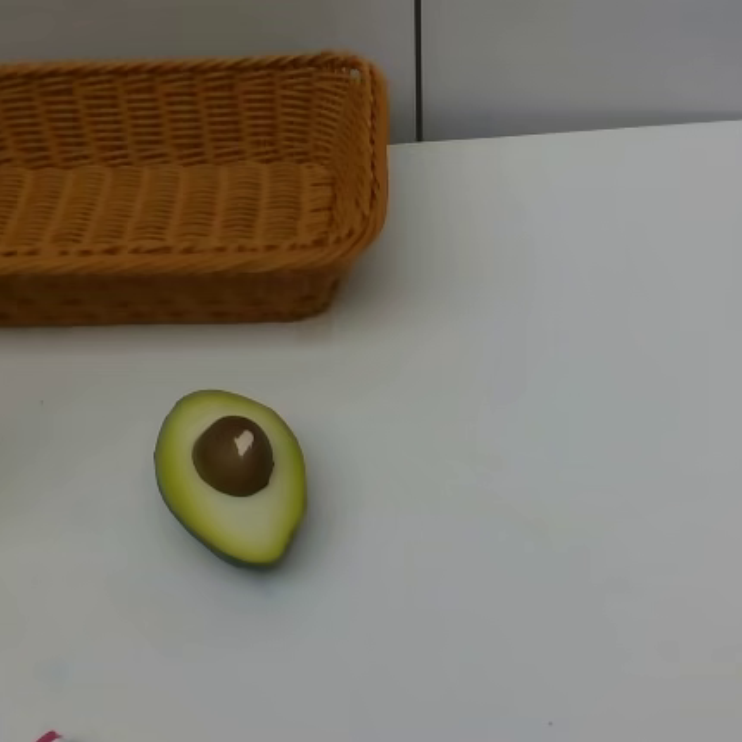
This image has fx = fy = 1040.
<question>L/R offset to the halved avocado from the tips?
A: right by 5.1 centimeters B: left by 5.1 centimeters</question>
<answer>B</answer>
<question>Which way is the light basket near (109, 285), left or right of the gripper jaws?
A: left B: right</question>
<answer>A</answer>
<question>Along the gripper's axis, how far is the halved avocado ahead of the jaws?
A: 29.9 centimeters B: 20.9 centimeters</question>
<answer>A</answer>
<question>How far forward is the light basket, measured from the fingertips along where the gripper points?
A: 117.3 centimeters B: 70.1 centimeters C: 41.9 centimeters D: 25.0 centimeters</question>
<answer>C</answer>
